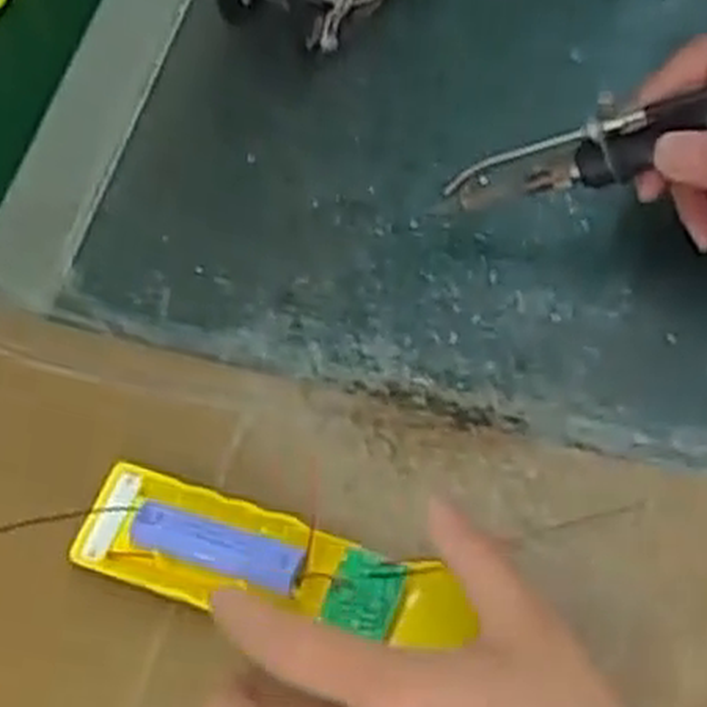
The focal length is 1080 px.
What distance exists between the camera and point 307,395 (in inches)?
17.60

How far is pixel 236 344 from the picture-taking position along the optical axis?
0.463 m

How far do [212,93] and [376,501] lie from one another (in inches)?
7.88

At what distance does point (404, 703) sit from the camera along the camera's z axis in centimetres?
30.6

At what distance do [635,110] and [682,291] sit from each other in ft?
0.274

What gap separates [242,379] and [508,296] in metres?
0.116

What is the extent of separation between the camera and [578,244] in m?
0.469

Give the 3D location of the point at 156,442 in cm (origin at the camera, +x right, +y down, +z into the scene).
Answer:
(-7.8, 3.7, 44.6)

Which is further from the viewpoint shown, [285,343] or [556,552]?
[285,343]

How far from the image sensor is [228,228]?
487 mm

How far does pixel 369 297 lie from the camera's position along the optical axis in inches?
18.36

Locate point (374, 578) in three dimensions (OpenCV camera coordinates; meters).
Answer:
(0.008, 0.080, 0.379)

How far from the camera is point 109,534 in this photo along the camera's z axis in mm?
406

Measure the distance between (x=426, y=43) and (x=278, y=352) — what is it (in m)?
0.168

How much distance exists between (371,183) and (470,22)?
0.318ft

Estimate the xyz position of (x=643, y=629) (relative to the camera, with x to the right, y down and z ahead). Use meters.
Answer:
(0.108, 0.102, 0.384)

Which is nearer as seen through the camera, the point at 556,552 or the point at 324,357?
the point at 556,552

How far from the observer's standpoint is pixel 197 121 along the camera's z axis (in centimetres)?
49.9

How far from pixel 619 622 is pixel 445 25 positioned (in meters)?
0.290

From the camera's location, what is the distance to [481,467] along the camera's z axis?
0.420 meters
